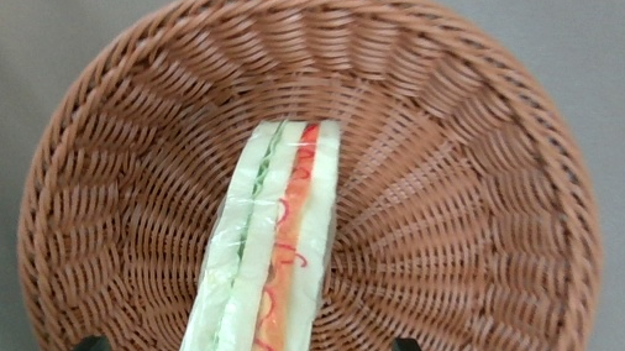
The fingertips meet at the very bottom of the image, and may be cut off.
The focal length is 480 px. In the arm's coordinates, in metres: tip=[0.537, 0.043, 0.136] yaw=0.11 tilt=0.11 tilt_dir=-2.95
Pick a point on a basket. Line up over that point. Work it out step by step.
Basket: at (472, 173)
Going straight down, the gripper lands at: (262, 323)
Offset right in the picture: about 0.101 m
Offset up in the picture: about 0.043 m
Picture right, in the arm's axes = (cos(yaw), sin(yaw)) = (cos(0.11), sin(0.11)) = (0.994, 0.110)
Picture up, in the arm's axes = (-sin(yaw), cos(yaw)) = (-0.110, 0.994)
Move = offset right * picture right + offset up * picture up = 0.101 * (0.994, 0.110) + 0.043 * (-0.110, 0.994) = (0.096, 0.054) m
Goal = tip + move = (0.537, 0.043) + (0.096, 0.054) = (0.633, 0.097) m
Distance to move = sqrt(0.096^2 + 0.054^2) = 0.110 m
Already lined up (within 0.02 m)? 0.110 >= 0.02, so no
